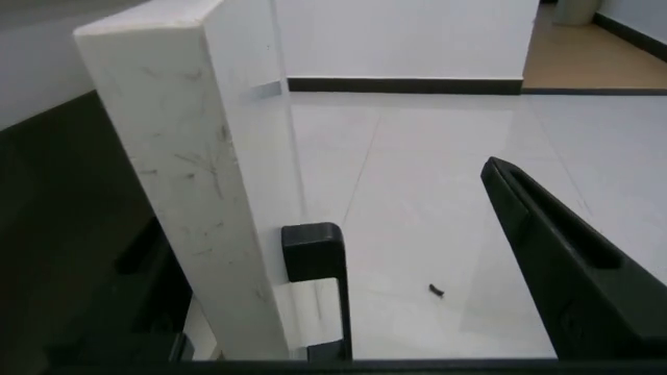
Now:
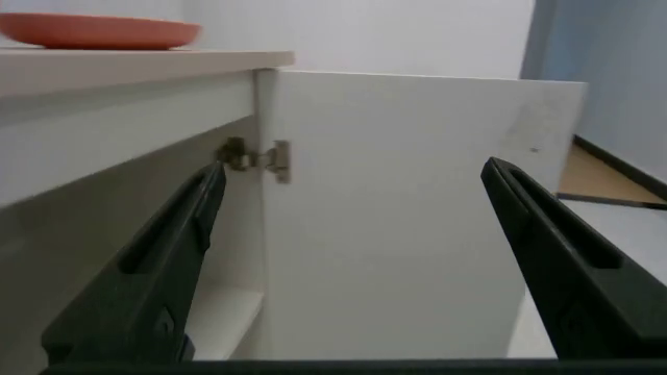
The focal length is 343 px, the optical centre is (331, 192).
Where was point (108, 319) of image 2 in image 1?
on the gripper
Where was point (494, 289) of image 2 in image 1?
hidden
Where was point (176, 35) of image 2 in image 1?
out of view
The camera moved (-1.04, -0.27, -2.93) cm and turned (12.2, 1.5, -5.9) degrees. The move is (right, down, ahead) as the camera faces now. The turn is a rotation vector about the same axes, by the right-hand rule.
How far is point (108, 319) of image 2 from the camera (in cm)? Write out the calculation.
Same point in image 1: it moves with the camera, so can't triangulate
Estimated depth ≈ 7.2 cm
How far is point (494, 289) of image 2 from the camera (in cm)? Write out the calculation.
Same point in image 1: hidden, so can't triangulate
Estimated depth ≈ 51.4 cm
